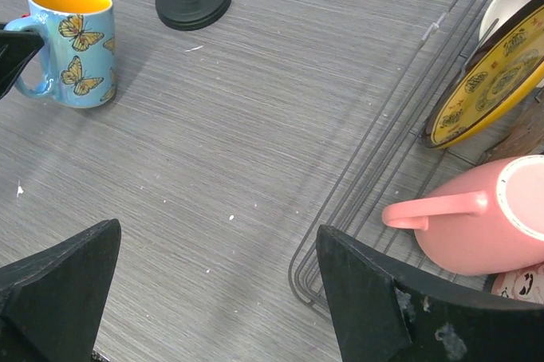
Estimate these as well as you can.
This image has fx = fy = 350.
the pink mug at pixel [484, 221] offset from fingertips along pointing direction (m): 0.047
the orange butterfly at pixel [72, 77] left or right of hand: left
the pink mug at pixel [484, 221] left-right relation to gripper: right
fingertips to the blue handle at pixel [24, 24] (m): 0.321
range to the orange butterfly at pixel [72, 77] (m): 0.385
